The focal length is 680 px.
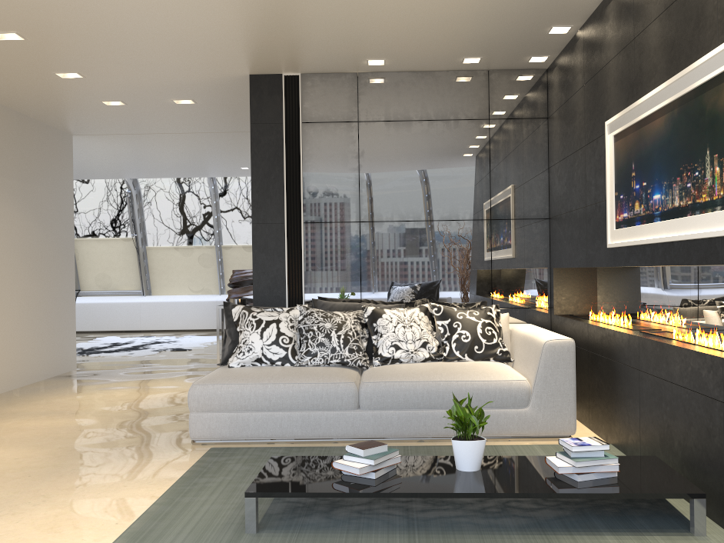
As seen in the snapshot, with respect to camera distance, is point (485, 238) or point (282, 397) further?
point (485, 238)

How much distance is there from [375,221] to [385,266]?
1.33 ft

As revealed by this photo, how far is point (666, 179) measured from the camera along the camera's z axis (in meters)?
3.45

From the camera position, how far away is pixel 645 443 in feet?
12.5

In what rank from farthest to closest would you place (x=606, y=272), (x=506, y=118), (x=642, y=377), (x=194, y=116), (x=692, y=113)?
(x=194, y=116) → (x=506, y=118) → (x=606, y=272) → (x=642, y=377) → (x=692, y=113)

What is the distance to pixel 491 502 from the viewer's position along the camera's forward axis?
3335 millimetres

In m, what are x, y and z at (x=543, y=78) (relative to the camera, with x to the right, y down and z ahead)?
(1.59, -1.68, 5.92)

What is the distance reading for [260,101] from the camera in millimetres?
5997

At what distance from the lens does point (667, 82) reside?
133 inches

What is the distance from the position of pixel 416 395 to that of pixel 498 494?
5.43 feet

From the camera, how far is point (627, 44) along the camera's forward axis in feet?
13.1

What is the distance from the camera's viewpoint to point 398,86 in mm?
5960

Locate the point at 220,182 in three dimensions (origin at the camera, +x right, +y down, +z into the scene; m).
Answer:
(-2.78, -1.75, 13.49)

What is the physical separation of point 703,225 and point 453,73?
3.36 metres

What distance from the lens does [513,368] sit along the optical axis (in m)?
5.25

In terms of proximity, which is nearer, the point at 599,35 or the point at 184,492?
the point at 184,492

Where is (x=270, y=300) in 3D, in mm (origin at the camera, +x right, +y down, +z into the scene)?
(-799, 253, 5997)

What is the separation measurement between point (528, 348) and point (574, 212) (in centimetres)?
111

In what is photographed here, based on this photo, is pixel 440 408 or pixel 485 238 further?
pixel 485 238

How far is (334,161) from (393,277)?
3.72 ft

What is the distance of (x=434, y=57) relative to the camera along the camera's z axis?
5580 mm

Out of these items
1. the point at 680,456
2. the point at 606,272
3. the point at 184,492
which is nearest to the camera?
the point at 680,456

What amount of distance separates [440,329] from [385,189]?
1379mm
